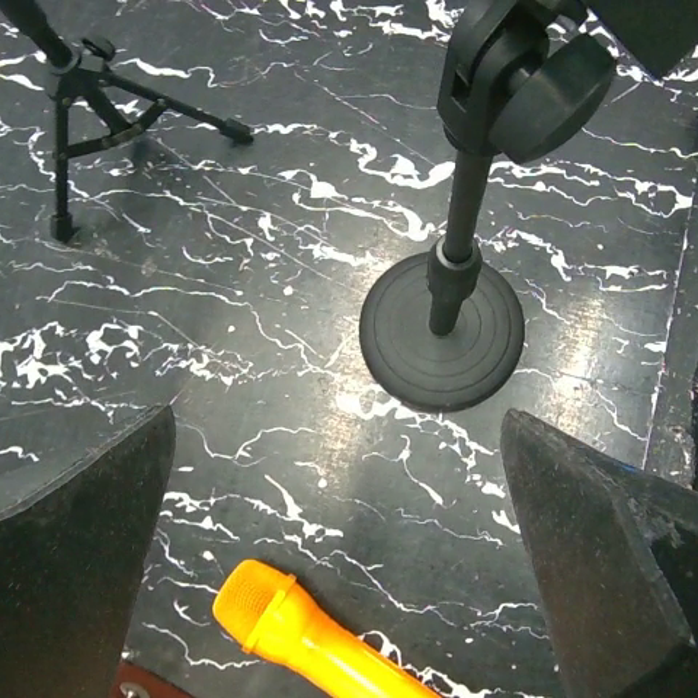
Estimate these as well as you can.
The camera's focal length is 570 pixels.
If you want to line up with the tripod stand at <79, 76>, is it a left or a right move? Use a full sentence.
The side of the gripper that the tripod stand at <79, 76> is on is the left.

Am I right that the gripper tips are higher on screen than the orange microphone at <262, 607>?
Yes.

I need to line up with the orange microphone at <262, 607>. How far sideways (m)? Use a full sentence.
To line the gripper up with the orange microphone at <262, 607>, it needs to move 0.045 m to the left.

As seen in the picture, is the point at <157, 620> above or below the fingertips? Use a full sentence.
The point at <157, 620> appears below the fingertips in the picture.

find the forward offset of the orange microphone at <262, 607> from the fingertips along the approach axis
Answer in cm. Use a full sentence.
The axial distance from the jaws to the orange microphone at <262, 607> is 1.6 cm.

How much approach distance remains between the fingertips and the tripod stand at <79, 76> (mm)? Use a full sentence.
The approach-axis offset between the TCP and the tripod stand at <79, 76> is 282 mm.

